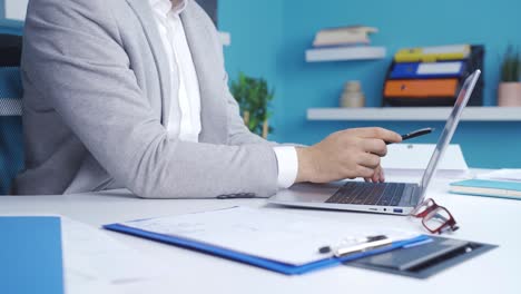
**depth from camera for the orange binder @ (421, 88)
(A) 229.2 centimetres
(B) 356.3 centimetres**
B

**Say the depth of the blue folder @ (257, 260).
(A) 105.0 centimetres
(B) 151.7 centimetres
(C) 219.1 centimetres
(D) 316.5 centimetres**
A

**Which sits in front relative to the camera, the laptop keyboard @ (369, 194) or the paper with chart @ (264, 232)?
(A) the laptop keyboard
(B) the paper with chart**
B

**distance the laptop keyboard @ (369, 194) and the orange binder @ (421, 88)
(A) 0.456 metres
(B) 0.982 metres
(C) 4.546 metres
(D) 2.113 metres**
D

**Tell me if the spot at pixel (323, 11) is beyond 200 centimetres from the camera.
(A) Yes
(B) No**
A

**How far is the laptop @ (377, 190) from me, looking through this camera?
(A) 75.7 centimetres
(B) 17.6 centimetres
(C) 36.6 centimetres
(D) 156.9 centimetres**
D

